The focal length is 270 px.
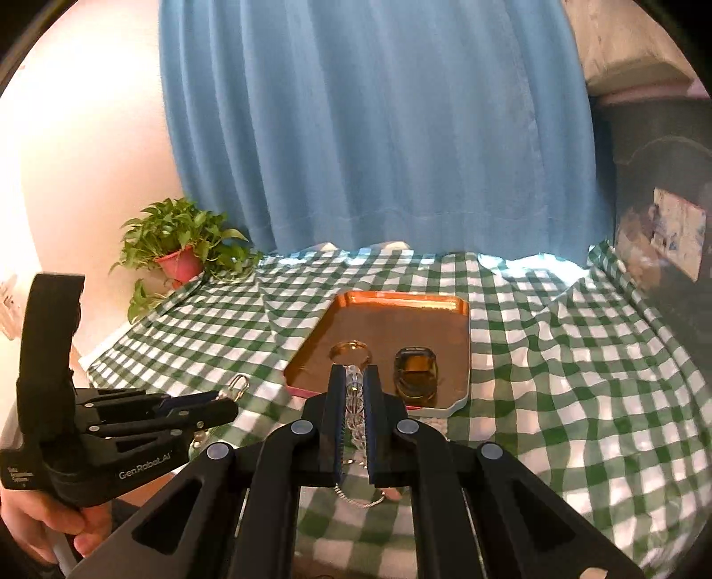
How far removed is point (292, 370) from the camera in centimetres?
39.3

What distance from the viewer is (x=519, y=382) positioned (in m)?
0.295

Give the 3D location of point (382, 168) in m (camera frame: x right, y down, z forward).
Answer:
(0.068, -0.336, 0.626)

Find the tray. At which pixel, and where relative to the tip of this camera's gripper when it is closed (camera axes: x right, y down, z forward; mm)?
(463,356), offset (154, 41, 238)

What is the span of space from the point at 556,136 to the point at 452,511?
0.657 metres

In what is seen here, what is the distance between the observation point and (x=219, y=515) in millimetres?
41

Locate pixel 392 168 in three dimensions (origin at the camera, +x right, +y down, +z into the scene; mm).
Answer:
(94, -330, 615)

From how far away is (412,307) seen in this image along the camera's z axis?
0.499 metres

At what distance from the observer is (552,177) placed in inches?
16.92

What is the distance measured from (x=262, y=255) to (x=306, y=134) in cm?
38.5

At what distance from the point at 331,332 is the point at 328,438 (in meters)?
0.403

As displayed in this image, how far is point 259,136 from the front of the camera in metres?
0.610

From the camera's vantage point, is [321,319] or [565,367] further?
[321,319]

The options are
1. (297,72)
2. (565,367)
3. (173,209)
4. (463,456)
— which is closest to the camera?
(463,456)

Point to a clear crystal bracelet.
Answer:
(354, 401)

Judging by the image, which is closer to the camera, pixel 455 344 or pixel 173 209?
pixel 455 344

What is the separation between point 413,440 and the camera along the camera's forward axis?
2.68 inches

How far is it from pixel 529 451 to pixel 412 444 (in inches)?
9.66

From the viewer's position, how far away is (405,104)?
46.2 centimetres
